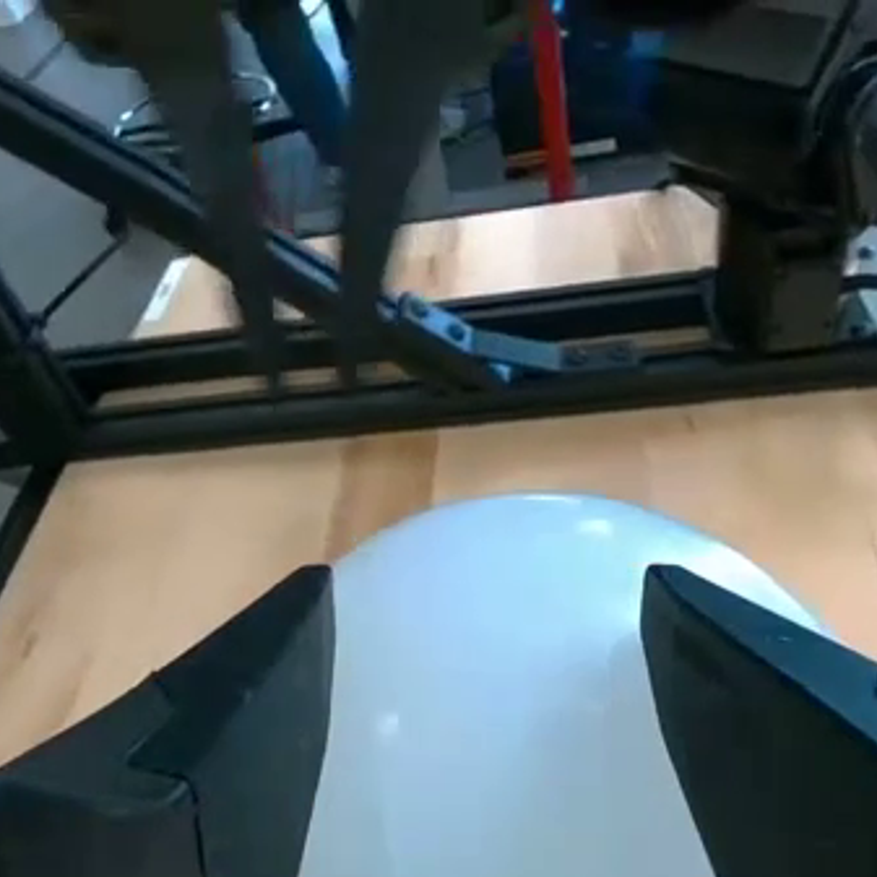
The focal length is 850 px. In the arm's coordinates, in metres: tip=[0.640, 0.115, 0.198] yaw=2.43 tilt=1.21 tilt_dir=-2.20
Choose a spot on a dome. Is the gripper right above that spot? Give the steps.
Dome: pixel (519, 703)
Going straight down, the gripper lands at: (534, 685)
Gap right in the image ≈ -0.002 m
Gap up in the image ≈ -0.003 m
Image right, in the arm's axes = (cos(yaw), sin(yaw)) = (cos(2.43), sin(2.43)) = (-0.757, 0.653)
Image up, in the arm's axes = (-sin(yaw), cos(yaw)) = (-0.653, -0.757)
Move = gap right * image right + gap up * image up = -0.002 * (-0.757, 0.653) + (-0.003) * (-0.653, -0.757) = (0.003, 0.001) m
Goal = tip + move = (0.640, 0.115) + (0.003, 0.001) = (0.643, 0.116) m
Length of the move = sqrt(0.003^2 + 0.001^2) = 0.003 m
Lined up (within 0.02 m)? 0.003 < 0.02, so yes
